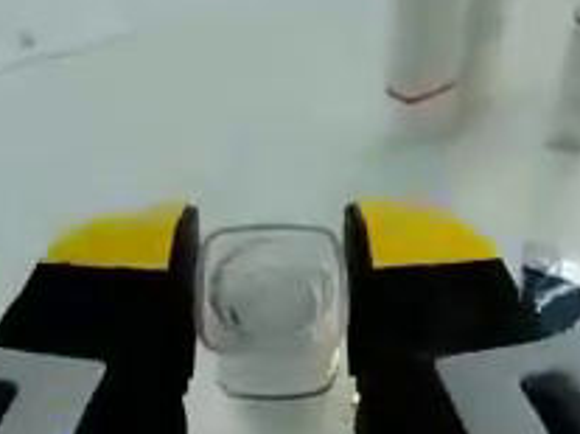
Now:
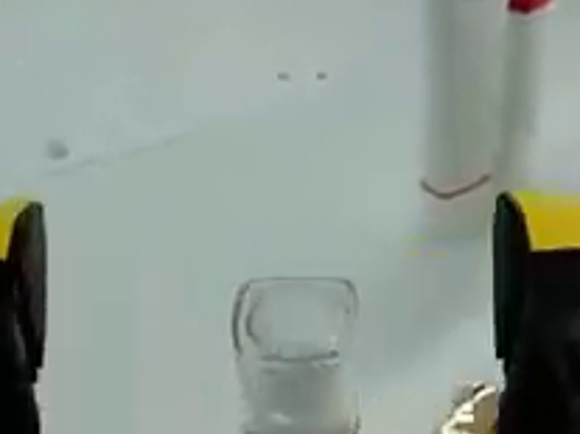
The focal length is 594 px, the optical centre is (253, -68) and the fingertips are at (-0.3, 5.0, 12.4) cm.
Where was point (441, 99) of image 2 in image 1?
[409, 6]
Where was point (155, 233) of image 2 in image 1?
[117, 129]
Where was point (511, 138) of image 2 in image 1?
[478, 48]
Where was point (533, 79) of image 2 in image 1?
out of view
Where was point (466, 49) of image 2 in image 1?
out of view
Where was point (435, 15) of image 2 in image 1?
out of view
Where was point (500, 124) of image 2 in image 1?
[466, 33]
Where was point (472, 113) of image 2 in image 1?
[439, 20]
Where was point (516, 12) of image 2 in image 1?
out of view
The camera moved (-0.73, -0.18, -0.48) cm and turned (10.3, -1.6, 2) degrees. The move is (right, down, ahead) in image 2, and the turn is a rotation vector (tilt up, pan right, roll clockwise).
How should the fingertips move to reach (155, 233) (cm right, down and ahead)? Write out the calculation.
Match in image 1: (117, 129)
Lens distortion: too large to triangulate
Depth by eye ≈ 29.4 cm
Right of the camera ≈ -5.4 cm
Down from the camera ≈ 16.6 cm
Offset = (right, down, depth) − fingertips = (-5.4, 16.6, 29.4) − (-0.3, 5.0, 12.4) = (-5.1, 11.6, 17.0) cm
Is that point where the fingertips would close? no
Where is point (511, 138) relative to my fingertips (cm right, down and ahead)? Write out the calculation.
Match in image 1: (478, 48)
Lens distortion: too large to triangulate
Depth by eye ≈ 29.4 cm
Right of the camera ≈ 14.3 cm
Down from the camera ≈ 11.5 cm
Offset = (right, down, depth) − fingertips = (14.3, 11.5, 29.4) − (-0.3, 5.0, 12.4) = (14.6, 6.5, 17.0) cm
Is that point where the fingertips would close? no
